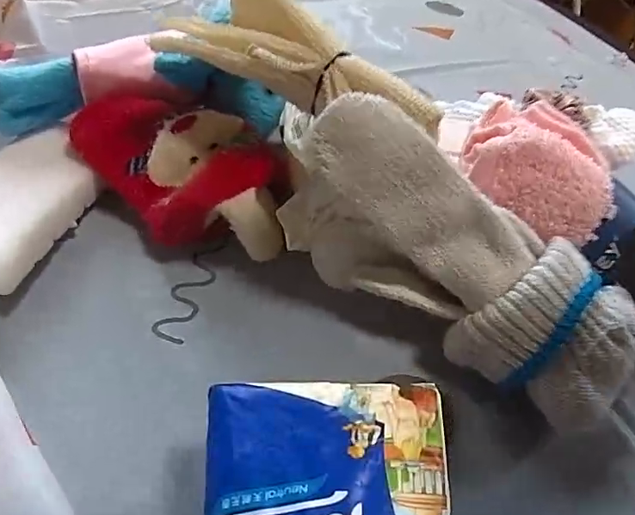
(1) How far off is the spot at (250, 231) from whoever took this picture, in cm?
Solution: Seen from the camera, the spot at (250, 231) lies at a depth of 18.3 centimeters.
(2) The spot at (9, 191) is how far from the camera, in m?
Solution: The range from the camera to the spot at (9, 191) is 0.187 meters.
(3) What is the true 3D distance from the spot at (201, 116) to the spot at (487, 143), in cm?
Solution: The Euclidean distance from the spot at (201, 116) to the spot at (487, 143) measures 10.6 centimeters.
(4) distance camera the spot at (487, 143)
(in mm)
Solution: The estimated depth of the spot at (487, 143) from the camera is 167 millimeters.
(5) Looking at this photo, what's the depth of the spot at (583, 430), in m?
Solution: The depth of the spot at (583, 430) is 0.146 meters.
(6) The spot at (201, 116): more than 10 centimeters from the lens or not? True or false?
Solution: True
